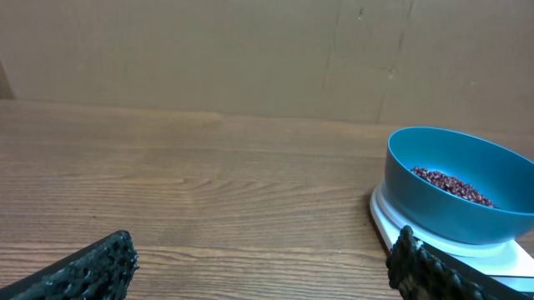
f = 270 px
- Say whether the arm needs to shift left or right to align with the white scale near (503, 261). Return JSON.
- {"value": "right"}
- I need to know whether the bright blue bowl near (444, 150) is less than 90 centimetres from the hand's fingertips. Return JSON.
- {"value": true}
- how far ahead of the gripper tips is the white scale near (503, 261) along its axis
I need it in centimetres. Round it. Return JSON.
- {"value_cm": 13}
